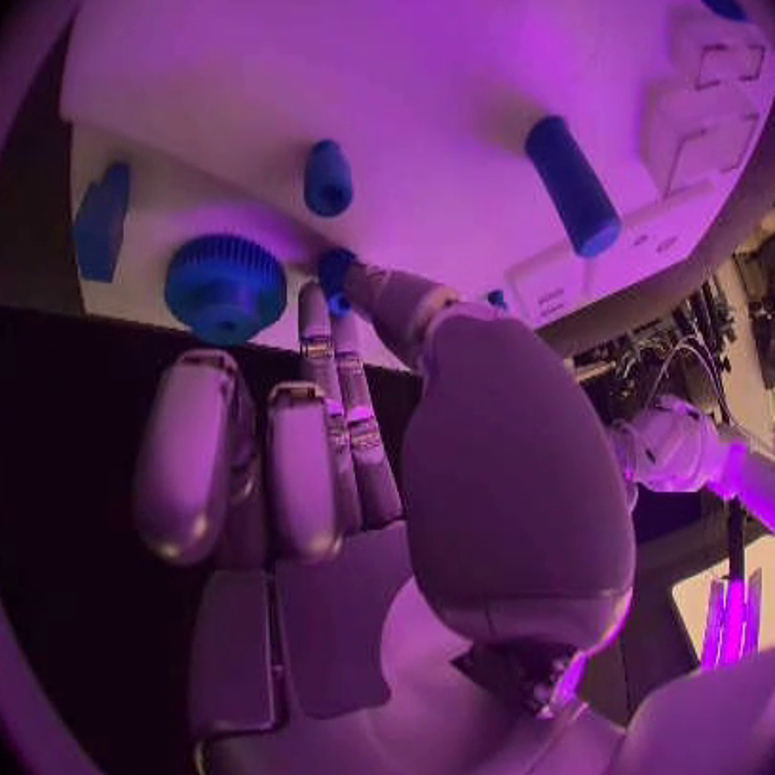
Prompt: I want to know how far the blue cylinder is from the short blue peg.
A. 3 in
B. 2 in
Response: A

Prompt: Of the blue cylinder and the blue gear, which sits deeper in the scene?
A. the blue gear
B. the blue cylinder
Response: A

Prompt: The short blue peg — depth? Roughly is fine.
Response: 2 in.

